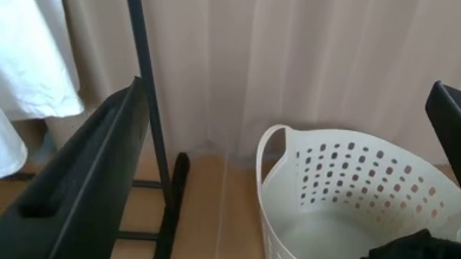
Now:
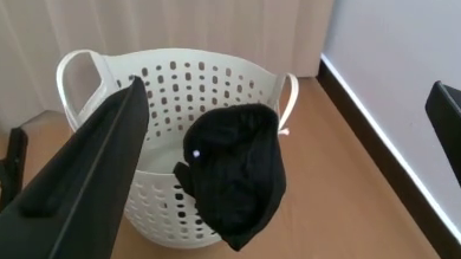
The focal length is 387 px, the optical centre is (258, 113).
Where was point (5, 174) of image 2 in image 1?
[172, 198]
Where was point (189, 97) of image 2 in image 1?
[355, 177]
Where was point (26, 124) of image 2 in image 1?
[191, 151]
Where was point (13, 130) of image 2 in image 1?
[180, 154]
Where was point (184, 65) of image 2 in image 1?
[363, 149]
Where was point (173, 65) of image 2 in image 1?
[351, 146]
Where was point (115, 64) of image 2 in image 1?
[300, 138]
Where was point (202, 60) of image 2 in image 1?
[383, 150]
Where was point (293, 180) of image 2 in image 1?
out of view
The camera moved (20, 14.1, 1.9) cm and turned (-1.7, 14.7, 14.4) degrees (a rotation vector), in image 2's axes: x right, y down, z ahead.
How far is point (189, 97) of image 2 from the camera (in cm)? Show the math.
Same point in image 1: (355, 177)
Lens distortion: small
Corrected for the turn = (355, 177) rotated by (1.7, -14.7, -14.4) degrees = (265, 150)
Disparity in x = 265 - 189 = 76 px
Pixels from centre = 265 - 258 = 7 px
Depth = (focal length * move right - pixels from centre * move ahead) / disparity = (387 * 20 - 7 * 1.9) / 76 = (7740 - 13.3) / 76 = 7726.7 / 76 = 101.7 cm
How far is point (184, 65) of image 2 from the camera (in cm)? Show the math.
Same point in image 1: (363, 149)
Lens distortion: small
Corrected for the turn = (363, 149) rotated by (1.7, -14.7, -14.4) degrees = (266, 122)
Disparity in x = 266 - 184 = 82 px
Pixels from centre = 266 - 258 = 8 px
Depth = (focal length * move right - pixels from centre * move ahead) / disparity = (387 * 20 - 8 * 1.9) / 82 = (7740 - 15.2) / 82 = 7724.8 / 82 = 94.2 cm
